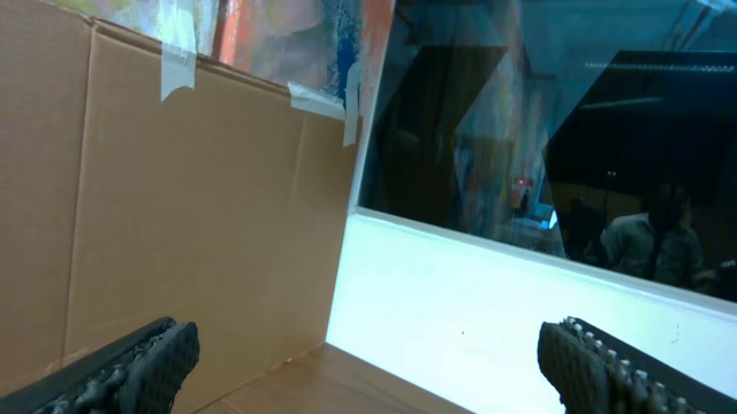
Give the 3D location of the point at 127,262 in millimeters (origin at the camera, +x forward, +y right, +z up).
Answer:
(500, -329, -75)

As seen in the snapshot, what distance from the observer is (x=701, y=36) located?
66.0 centimetres

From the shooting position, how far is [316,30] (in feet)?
2.321

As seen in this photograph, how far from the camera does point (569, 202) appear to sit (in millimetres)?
756

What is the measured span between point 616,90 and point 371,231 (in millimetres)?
597

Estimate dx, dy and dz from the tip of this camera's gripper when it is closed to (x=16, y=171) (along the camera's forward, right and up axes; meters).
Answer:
(0.286, -0.365, 0.071)

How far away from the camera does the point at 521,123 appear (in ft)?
2.611

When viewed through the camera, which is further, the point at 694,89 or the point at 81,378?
the point at 694,89

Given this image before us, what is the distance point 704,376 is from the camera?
642mm

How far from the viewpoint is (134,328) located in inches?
20.91

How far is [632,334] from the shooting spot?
0.689 meters

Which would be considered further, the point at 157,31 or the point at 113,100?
the point at 157,31

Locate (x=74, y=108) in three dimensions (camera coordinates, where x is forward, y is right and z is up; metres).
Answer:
(0.411, -0.330, 0.110)

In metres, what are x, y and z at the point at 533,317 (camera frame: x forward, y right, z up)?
(0.767, 0.334, -0.228)

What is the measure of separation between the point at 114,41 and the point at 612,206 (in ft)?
2.770

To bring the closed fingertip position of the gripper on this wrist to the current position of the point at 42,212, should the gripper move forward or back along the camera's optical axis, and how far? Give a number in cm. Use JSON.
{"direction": "forward", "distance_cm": 31.2}

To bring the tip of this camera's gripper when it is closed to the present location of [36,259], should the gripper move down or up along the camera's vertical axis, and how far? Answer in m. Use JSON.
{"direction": "down", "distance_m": 0.024}

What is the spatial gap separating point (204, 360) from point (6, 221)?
38.9 cm

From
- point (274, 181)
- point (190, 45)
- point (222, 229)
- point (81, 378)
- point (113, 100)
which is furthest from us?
point (274, 181)

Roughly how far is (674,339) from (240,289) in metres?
0.789

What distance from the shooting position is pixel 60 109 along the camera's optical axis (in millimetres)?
401

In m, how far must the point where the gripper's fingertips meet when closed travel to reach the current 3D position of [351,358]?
0.929

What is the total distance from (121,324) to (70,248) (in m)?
0.136

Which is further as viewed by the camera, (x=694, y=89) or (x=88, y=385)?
(x=694, y=89)

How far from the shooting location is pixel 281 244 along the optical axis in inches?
29.91

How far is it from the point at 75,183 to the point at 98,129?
68 mm

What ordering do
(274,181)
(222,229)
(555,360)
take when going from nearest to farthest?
(555,360), (222,229), (274,181)
